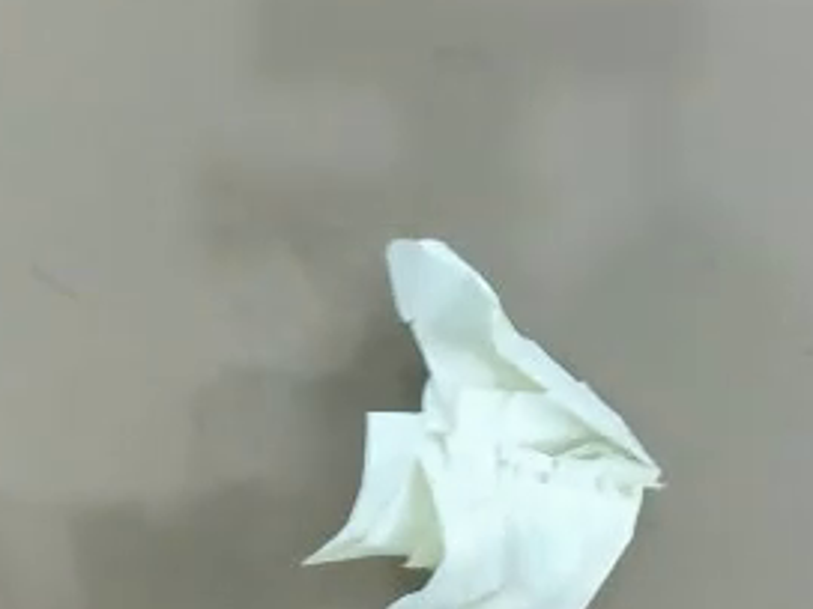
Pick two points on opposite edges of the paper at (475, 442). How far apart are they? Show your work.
True size ≈ 4.6 cm
Edges: (362, 556), (556, 362)
Size in the image = √((556 − 362)² + (556 − 362)²) = 274 px
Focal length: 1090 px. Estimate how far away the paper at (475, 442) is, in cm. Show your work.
Depth = focal length × true size / size in the image = 1090 × 4.6 / 274 = 18.3 cm
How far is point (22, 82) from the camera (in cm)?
18.0
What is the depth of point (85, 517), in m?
0.193
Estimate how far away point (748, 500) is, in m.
0.204
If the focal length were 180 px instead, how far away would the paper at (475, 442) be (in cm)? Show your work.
Depth = focal length × true size / size in the image = 180 × 4.6 / 274 = 3.0 cm
